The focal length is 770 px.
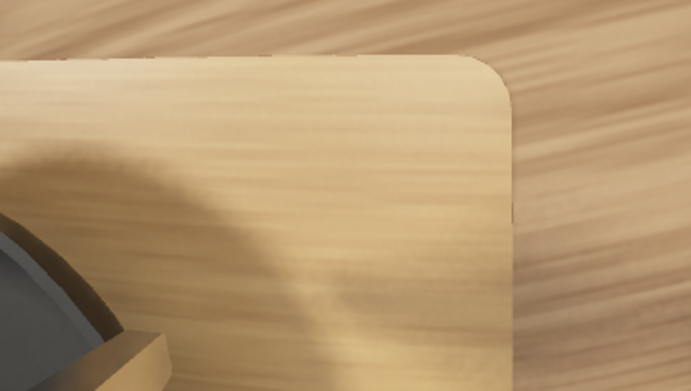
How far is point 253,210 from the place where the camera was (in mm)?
140

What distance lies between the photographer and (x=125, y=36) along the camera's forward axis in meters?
0.137

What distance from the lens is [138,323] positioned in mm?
154

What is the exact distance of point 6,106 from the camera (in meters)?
0.148

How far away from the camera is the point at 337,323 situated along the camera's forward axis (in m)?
0.142

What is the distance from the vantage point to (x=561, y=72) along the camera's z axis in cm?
12.0

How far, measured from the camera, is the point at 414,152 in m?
0.129
